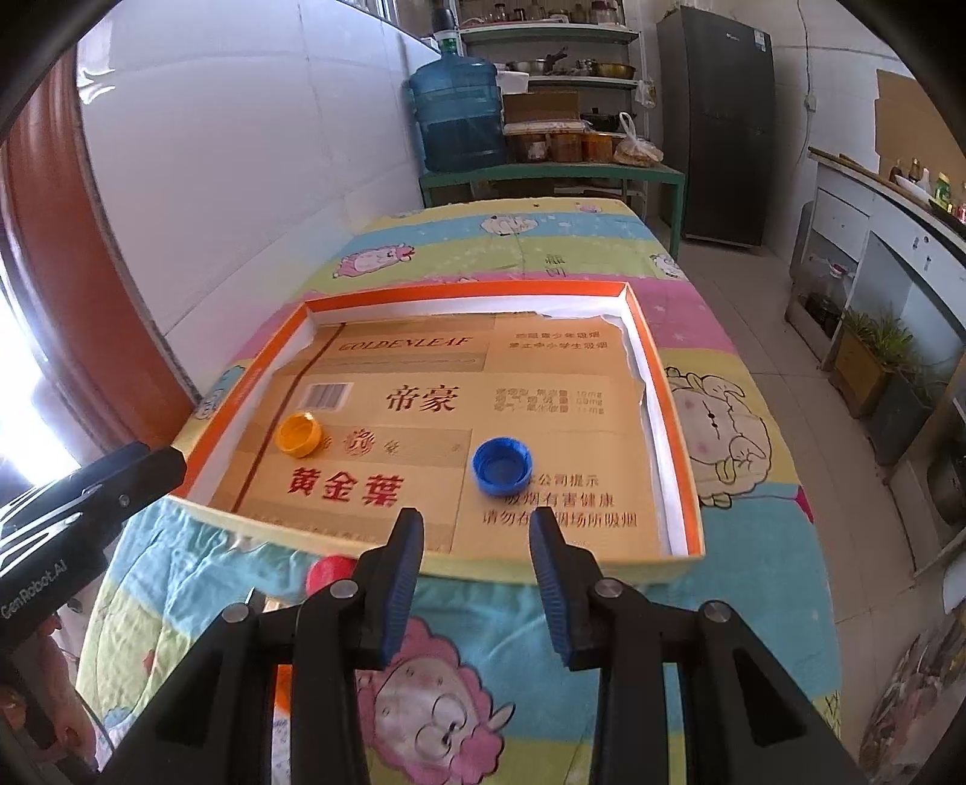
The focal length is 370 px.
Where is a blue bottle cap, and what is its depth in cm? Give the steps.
Location: (501, 462)
Edges: (473, 466), (532, 466)
Size in the image = 532 - 473 = 59 px
Actual size ≈ 3.1 cm
Distance from the camera = focal length · actual size / size in the image = 370 · 3.1 / 59 = 19.4 cm
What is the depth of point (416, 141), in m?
0.89
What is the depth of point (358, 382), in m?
0.26
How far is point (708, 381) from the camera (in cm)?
23.0
